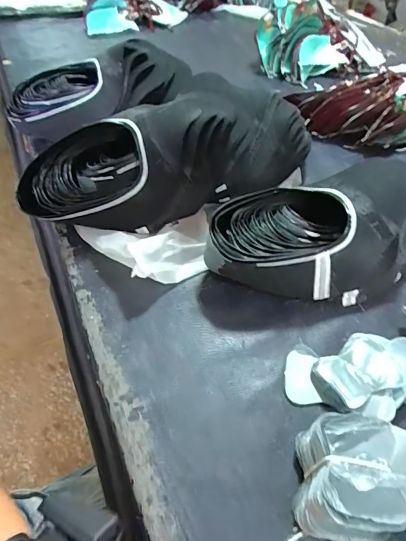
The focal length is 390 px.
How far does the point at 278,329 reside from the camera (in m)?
0.444

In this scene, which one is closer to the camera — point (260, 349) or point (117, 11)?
point (260, 349)

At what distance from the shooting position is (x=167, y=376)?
400 mm

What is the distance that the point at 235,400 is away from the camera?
387 mm

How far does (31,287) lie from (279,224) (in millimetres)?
1250

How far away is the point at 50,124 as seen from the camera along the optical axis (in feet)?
2.077

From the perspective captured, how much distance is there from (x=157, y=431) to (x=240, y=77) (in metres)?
0.826

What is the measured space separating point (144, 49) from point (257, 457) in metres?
0.644

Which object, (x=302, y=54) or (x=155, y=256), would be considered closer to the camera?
(x=155, y=256)

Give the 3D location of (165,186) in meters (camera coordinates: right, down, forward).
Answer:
(-0.046, -0.102, 0.472)

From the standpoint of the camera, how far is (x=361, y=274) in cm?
45.6

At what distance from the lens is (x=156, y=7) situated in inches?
46.25

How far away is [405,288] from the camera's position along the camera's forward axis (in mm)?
490

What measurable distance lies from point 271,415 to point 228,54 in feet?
2.882

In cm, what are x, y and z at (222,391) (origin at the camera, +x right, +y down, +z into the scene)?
(2.0, 12.3, 39.3)

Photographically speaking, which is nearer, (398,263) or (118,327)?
(118,327)

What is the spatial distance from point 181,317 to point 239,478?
0.177 meters

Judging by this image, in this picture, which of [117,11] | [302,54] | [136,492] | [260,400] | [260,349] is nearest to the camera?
[136,492]

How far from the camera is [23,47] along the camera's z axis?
94.5 cm

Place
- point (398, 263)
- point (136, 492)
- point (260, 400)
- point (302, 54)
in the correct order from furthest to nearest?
point (302, 54) → point (398, 263) → point (260, 400) → point (136, 492)

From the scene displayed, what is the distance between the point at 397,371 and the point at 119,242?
333mm

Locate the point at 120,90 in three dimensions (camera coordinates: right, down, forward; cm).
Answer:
(-13.6, -29.6, 63.4)

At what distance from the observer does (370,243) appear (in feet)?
1.465
